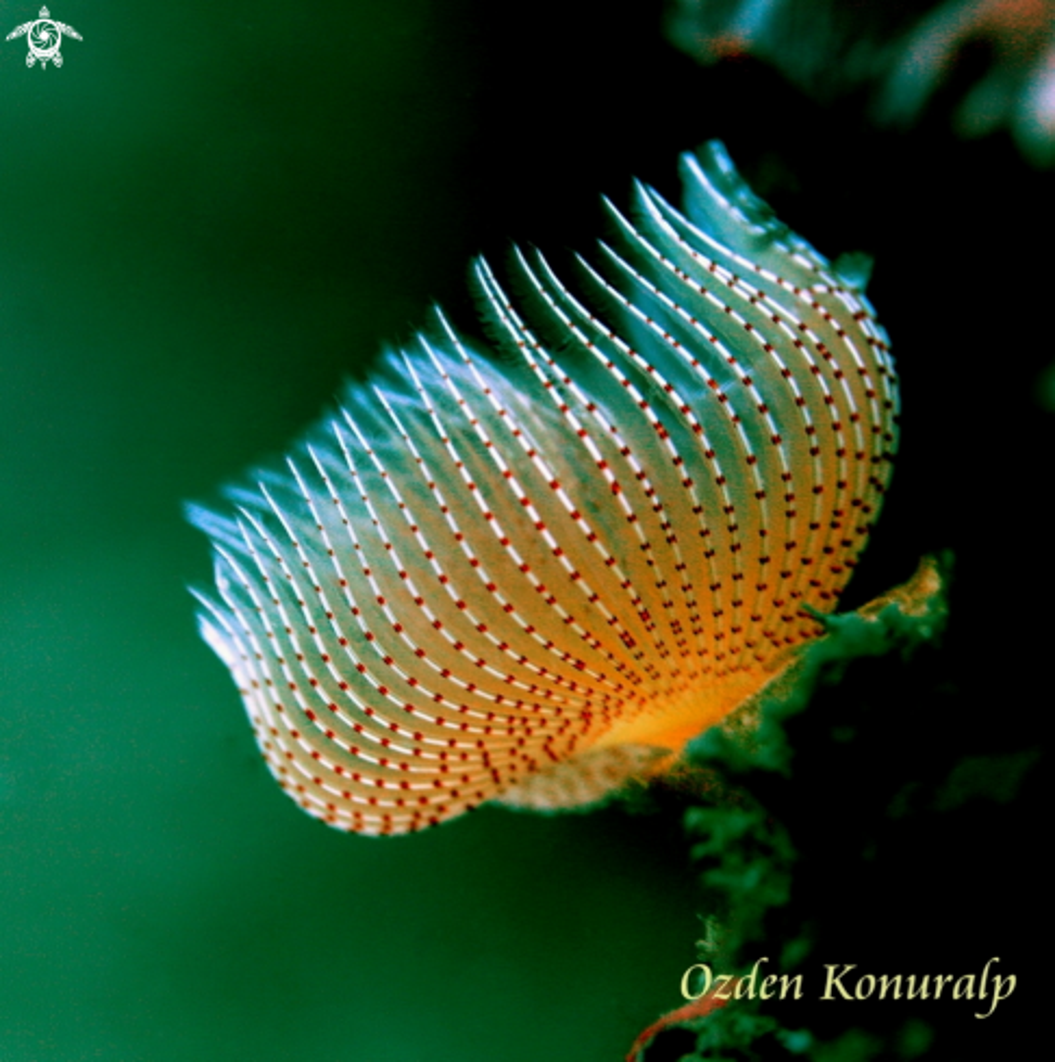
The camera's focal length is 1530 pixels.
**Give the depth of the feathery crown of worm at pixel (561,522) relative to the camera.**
The depth of the feathery crown of worm at pixel (561,522) is 0.082 m.

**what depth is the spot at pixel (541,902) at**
The estimated depth of the spot at pixel (541,902) from the camera is 0.104 m.

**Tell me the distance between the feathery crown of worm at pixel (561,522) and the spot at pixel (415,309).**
Taking depth into account, the feathery crown of worm at pixel (561,522) and the spot at pixel (415,309) are 0.023 m apart.

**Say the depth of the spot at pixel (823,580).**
The spot at pixel (823,580) has a depth from the camera of 0.088 m.

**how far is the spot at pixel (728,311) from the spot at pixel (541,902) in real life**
The actual distance between the spot at pixel (541,902) and the spot at pixel (728,311) is close to 0.044 m.

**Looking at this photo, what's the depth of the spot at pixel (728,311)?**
The spot at pixel (728,311) has a depth from the camera of 0.083 m.

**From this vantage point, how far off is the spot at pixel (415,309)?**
The camera sees the spot at pixel (415,309) at a depth of 0.099 m.

